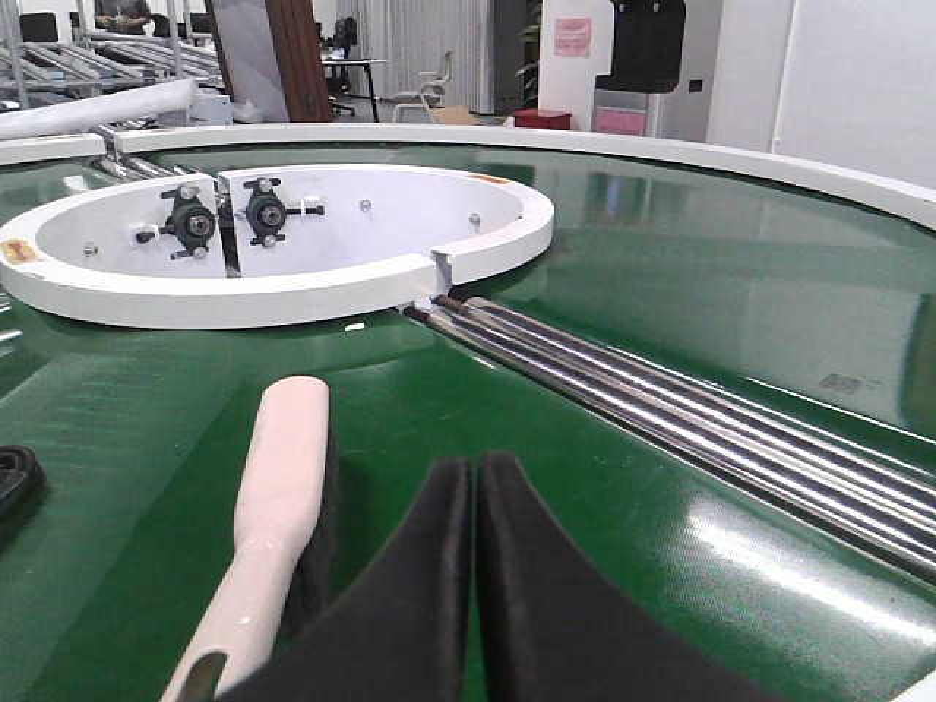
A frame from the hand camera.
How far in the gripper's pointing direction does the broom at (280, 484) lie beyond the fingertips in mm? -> About 177 mm, forward only.
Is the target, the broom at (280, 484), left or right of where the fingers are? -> Left, as far as I can tell.
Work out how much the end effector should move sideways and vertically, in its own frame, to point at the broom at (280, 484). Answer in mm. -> It's 83 mm left and 112 mm down in the gripper's frame.
